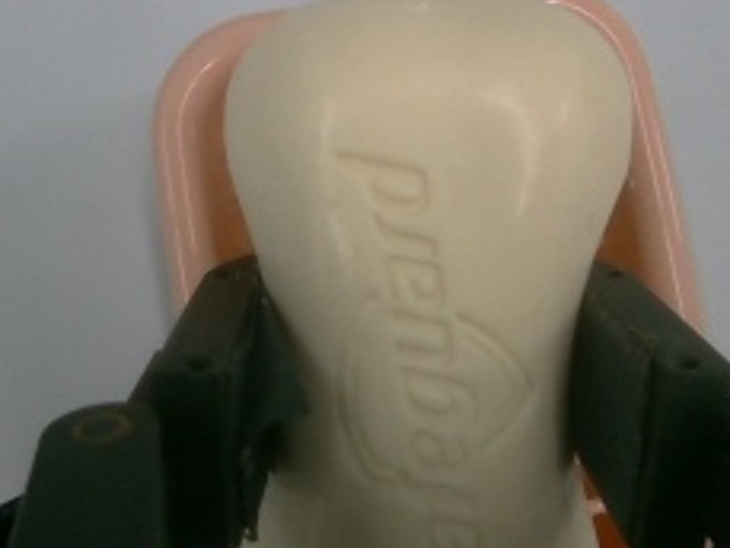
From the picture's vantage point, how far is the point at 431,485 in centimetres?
8.1

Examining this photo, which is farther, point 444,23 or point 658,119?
point 658,119

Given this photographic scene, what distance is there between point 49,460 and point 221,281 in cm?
3.5

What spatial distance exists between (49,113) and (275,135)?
0.254 ft

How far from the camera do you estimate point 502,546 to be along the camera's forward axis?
0.270 ft

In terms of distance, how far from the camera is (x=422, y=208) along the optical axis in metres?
0.08

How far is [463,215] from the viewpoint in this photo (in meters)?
0.08

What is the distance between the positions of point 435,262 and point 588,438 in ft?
0.10

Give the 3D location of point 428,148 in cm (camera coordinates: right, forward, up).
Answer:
(0.7, 7.9, 1.4)

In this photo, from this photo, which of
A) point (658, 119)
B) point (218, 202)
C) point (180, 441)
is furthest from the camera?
point (658, 119)

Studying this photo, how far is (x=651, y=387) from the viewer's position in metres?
0.07

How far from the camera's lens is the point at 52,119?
0.448ft

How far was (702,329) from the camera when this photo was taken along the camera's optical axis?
0.15 metres

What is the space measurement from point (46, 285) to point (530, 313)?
0.10 meters

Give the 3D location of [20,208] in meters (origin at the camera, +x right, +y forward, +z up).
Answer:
(-0.068, 0.136, 0.013)

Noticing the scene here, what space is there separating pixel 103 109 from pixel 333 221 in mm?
80

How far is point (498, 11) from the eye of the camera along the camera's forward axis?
85 millimetres

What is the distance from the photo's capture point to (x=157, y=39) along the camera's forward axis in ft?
0.46

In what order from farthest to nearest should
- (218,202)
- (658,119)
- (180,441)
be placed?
(658,119) > (218,202) > (180,441)

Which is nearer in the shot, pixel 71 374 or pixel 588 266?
pixel 588 266

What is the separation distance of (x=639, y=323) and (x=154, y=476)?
0.06m

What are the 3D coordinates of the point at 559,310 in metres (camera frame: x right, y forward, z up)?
(0.024, 0.085, -0.004)
